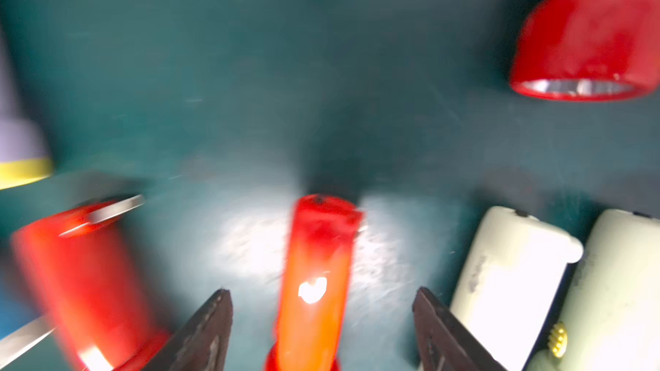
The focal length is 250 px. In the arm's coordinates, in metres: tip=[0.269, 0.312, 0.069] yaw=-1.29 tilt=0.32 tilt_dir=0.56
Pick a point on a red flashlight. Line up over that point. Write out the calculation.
Red flashlight: pixel (77, 268)
Going straight down, the gripper lands at: (322, 275)
Gap right in the image ≈ -0.132 m
Gap up in the image ≈ -0.008 m, after correcting for the viewing angle (in raw pixels, the point is above the landing spot)
Image right, in the arm's axes = (cos(yaw), sin(yaw)) = (cos(-1.29), sin(-1.29)) = (0.277, -0.961)
Image up, in the arm's axes = (-sin(yaw), cos(yaw)) = (0.961, 0.277)
Move = gap right × image right + gap up × image up = -0.132 × (0.277, -0.961) + (-0.008) × (0.961, 0.277) = (-0.044, 0.125) m
New position = tip + move = (0.269, 0.312) + (-0.044, 0.125) = (0.225, 0.437) m
Distance to move = √((-0.044)² + 0.125²) = 0.133 m
Lined up before moving (within 0.02 m)? 0.133 ≥ 0.02, so no
